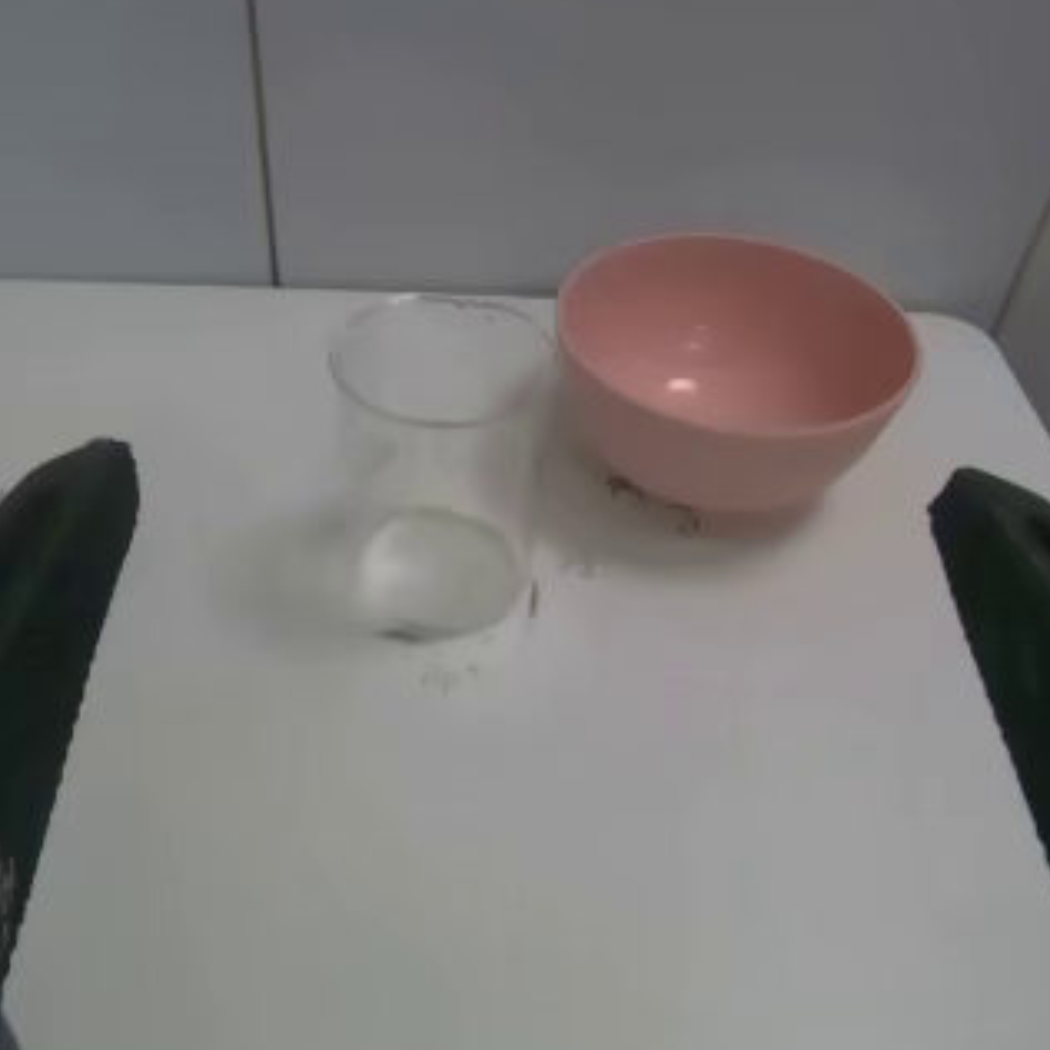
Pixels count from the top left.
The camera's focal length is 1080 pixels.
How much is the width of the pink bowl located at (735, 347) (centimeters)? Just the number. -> 13.8
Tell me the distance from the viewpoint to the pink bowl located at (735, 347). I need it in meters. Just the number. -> 0.505
